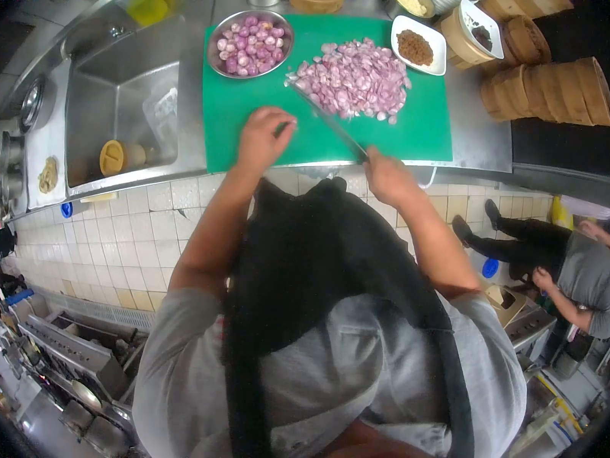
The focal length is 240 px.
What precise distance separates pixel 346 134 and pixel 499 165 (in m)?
0.55

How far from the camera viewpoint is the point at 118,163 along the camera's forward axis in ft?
2.04

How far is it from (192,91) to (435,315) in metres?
0.63

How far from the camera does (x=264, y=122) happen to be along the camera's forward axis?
15.13 inches

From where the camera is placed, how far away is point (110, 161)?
0.61 metres

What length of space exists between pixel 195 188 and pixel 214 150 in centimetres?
97.6

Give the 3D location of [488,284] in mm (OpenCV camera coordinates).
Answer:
(1390, 427, 1337)

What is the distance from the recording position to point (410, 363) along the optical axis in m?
0.15

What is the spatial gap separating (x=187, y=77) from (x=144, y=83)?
1.598 feet

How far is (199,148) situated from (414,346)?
546 millimetres

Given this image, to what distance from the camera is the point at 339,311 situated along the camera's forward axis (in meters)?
0.20

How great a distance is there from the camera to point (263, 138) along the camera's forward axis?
0.39 m

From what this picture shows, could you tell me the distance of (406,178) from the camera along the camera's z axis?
375 mm

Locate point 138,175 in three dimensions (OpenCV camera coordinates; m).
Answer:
(-0.444, -0.143, 0.499)

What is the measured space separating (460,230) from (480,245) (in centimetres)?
32.0

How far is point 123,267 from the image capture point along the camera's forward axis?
144.6cm

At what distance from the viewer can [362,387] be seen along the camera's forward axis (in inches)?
5.37

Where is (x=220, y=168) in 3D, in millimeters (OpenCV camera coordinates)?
(-185, -132, 476)
